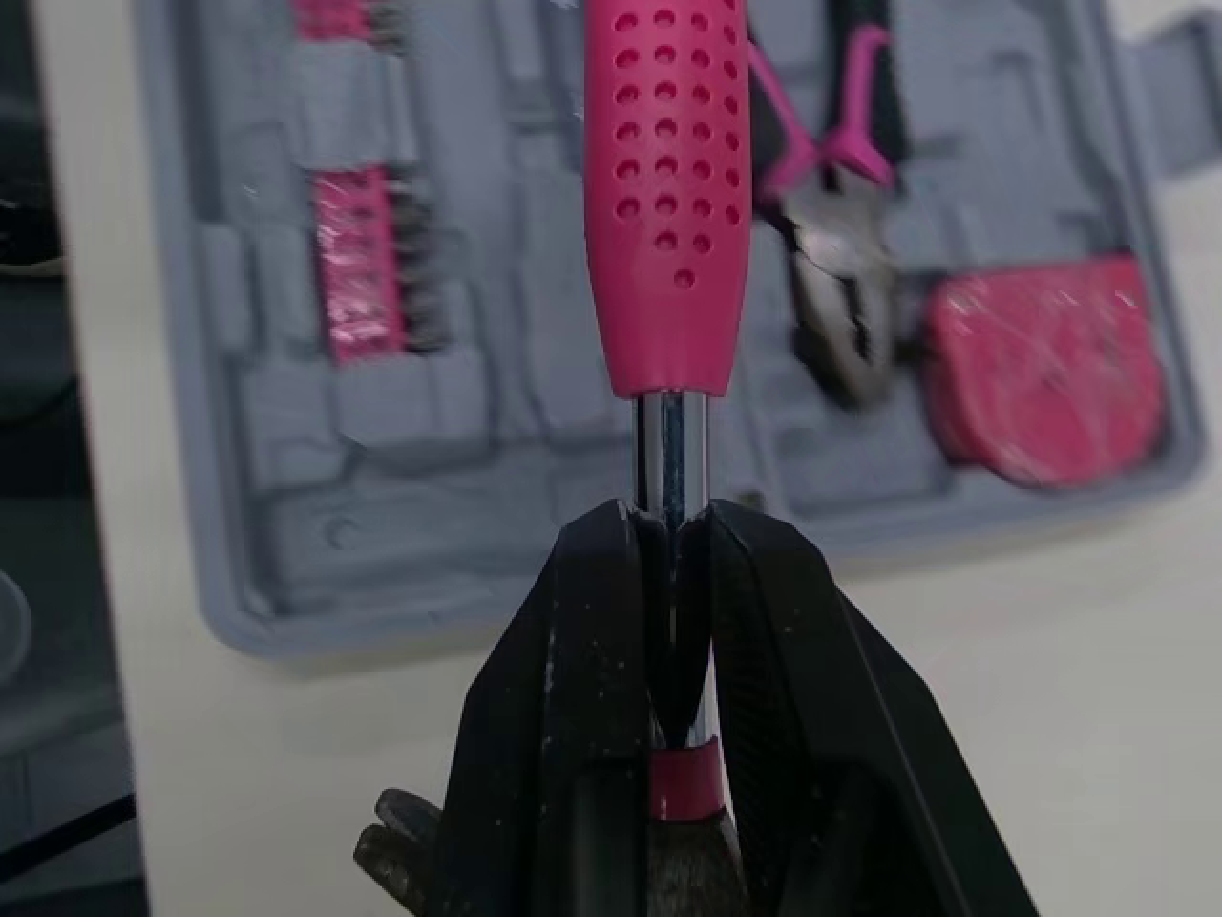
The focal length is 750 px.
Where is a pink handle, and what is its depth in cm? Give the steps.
Location: (669, 119)
Endpoints: (587, 199), (749, 195)
Size in the image = √((749 − 587)² + (199 − 195)²) = 162 px
Actual size ≈ 2.2 cm
Distance = focal length × actual size ÷ size in the image = 750 × 2.2 ÷ 162 = 10.2 cm
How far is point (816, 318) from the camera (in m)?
0.185
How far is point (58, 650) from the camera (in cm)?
26.6
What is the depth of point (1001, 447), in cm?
18.4
